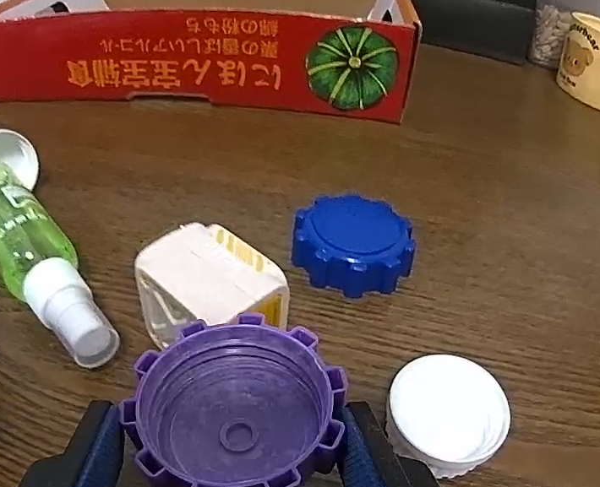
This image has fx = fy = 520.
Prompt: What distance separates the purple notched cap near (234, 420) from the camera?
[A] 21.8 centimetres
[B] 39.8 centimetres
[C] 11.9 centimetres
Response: C

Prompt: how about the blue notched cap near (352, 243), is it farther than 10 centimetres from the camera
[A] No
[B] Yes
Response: B

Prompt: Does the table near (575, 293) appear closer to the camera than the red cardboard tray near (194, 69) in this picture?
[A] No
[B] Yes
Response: B

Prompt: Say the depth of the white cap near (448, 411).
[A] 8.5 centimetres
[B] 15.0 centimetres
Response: B

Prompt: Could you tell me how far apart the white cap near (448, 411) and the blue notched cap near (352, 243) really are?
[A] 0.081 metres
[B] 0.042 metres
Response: A

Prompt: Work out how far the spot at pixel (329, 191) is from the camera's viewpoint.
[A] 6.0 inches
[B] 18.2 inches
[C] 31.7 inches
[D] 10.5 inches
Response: D

